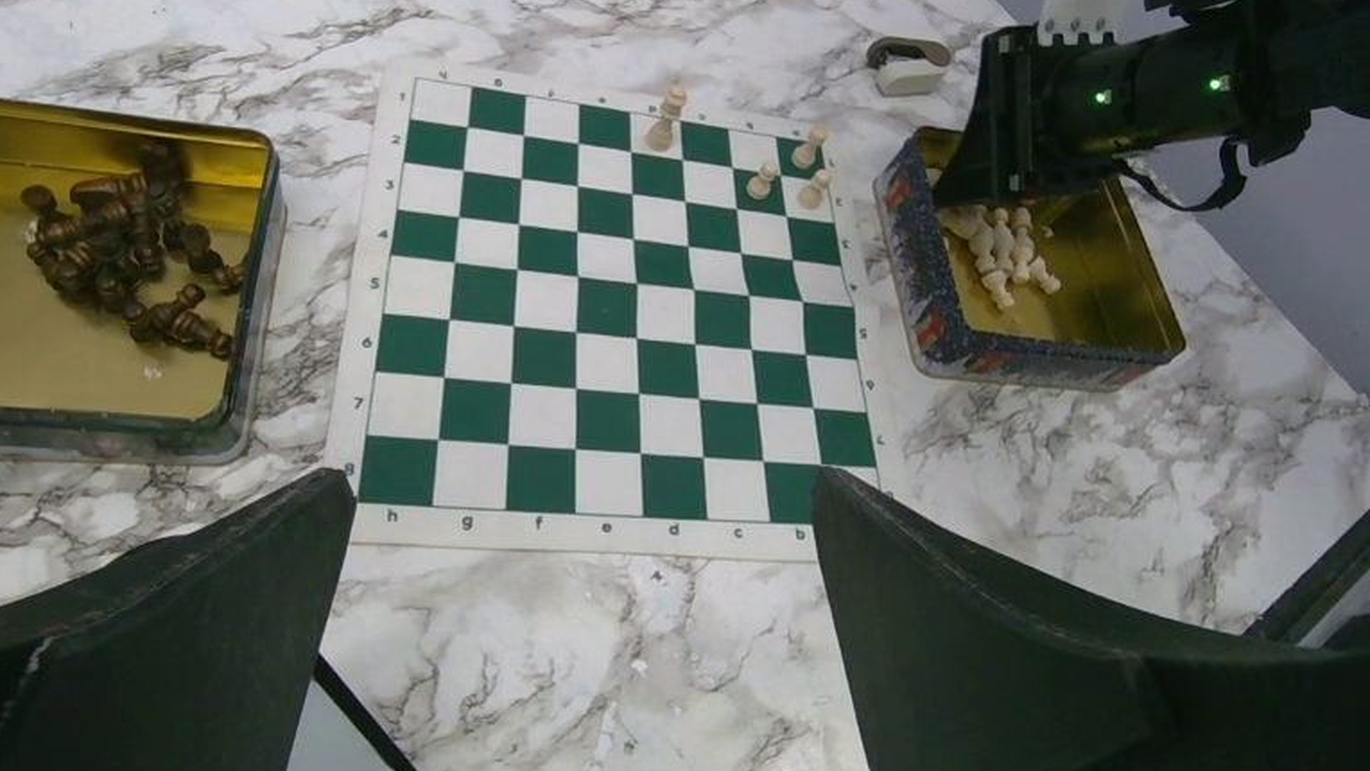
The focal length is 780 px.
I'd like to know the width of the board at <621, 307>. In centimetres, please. 33.3 cm
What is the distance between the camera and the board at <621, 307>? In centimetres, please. 47.7 cm
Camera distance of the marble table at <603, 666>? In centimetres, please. 38.4 cm
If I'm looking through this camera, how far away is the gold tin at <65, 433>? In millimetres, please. 338 mm
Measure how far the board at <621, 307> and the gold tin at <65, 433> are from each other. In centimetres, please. 29.0 cm
